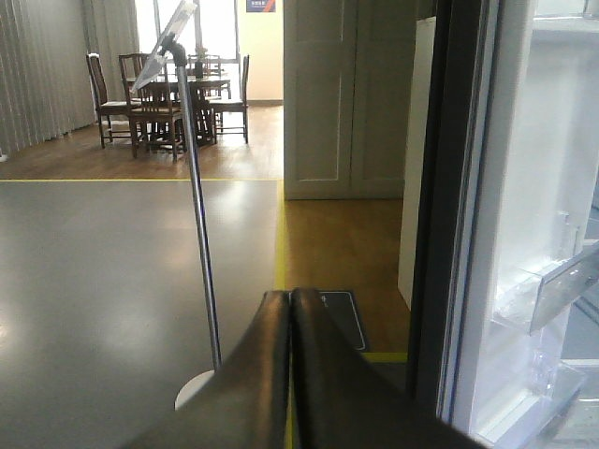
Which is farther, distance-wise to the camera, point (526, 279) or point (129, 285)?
point (129, 285)

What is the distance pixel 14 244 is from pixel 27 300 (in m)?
0.821

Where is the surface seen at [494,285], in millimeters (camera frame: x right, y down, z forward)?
(274, 109, 617)

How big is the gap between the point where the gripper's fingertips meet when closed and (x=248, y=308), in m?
1.995

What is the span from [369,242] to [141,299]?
132.1 centimetres

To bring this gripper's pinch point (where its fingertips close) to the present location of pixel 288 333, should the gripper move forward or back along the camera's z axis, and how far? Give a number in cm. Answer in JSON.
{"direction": "back", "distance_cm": 2.6}

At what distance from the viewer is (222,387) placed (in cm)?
7.4

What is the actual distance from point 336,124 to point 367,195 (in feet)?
1.986

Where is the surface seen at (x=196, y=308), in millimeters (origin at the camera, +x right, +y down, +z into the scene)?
(-408, 462, 2054)

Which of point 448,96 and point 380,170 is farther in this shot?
point 380,170

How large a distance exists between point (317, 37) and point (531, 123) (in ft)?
9.274

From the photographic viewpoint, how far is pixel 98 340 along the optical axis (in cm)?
183.9

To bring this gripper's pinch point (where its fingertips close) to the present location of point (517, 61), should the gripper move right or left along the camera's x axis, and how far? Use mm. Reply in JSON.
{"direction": "right", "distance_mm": 260}

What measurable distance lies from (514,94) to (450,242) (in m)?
0.199

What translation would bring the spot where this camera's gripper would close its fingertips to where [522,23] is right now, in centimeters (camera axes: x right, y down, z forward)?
(26.0, -23.0, 39.7)

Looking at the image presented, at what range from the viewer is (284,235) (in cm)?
287.7

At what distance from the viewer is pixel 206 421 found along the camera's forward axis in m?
0.064

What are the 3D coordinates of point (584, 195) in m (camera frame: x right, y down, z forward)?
(0.487, -0.013, 0.767)

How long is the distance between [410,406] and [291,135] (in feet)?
11.412

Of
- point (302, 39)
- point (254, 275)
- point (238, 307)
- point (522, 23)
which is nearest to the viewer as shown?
point (522, 23)

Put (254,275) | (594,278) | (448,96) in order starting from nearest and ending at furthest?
1. (448,96)
2. (594,278)
3. (254,275)

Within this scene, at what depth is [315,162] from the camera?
3557 millimetres

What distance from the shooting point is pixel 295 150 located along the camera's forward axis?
3.537 m

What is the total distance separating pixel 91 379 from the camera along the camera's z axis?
1.618 meters

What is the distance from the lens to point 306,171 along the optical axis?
3.587 m

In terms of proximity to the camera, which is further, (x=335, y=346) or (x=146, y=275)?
(x=146, y=275)

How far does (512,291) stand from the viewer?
0.612 m
